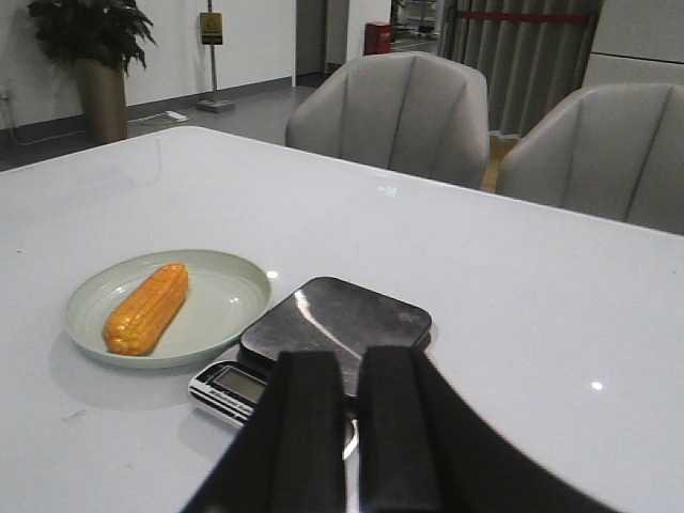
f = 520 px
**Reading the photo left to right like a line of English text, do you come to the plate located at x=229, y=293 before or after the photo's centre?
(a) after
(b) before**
b

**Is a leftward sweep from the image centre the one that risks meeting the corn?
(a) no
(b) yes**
b

